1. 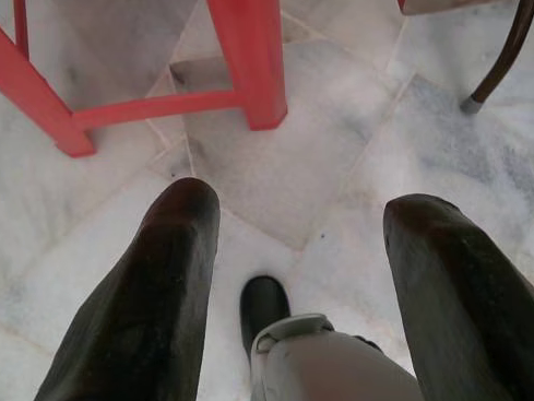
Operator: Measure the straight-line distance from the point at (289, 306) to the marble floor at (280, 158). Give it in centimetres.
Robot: I'd say 21.7 centimeters.
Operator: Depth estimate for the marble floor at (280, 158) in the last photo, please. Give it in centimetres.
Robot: It's about 66.3 centimeters away.
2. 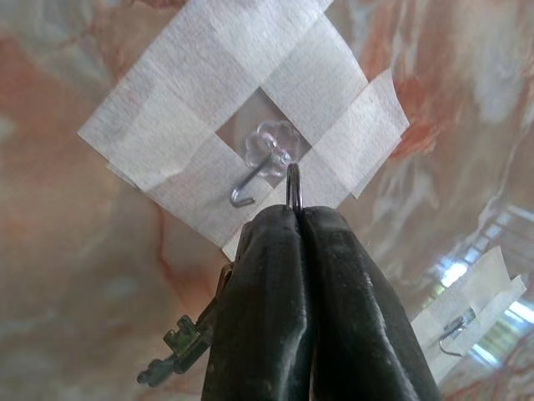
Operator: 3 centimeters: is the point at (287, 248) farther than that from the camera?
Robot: yep
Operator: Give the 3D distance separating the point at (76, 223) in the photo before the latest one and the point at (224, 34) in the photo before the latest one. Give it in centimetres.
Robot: That's roughly 38.9 centimeters.
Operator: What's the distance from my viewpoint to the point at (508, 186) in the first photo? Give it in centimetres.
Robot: I'd estimate 67.1 centimeters.
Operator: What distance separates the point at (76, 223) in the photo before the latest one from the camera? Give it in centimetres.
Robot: Looks like 64.4 centimeters.
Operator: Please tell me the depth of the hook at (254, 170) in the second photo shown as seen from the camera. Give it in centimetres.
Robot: Around 13.1 centimeters.
